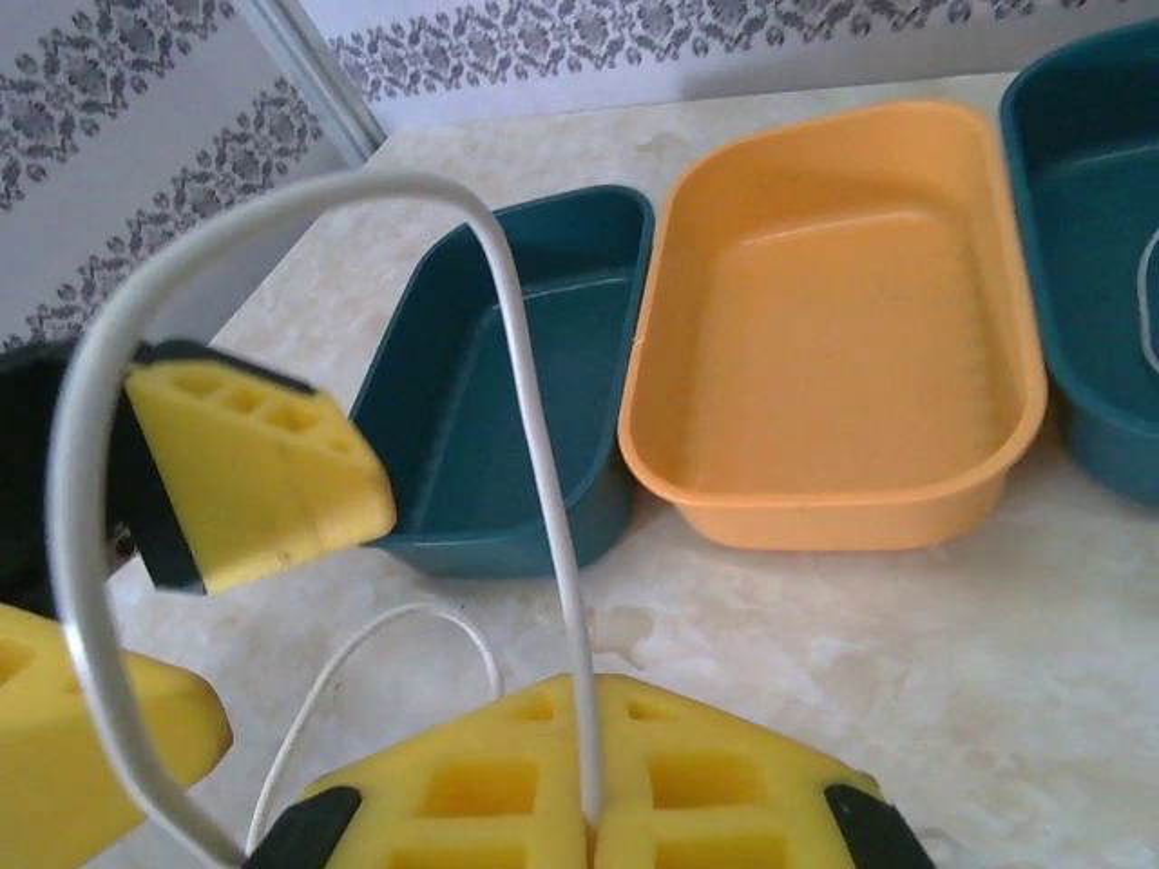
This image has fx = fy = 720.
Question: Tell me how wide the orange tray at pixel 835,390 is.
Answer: 6.4 inches

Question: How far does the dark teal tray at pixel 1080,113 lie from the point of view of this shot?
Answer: 14.2 inches

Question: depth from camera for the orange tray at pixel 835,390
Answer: 14.1 inches

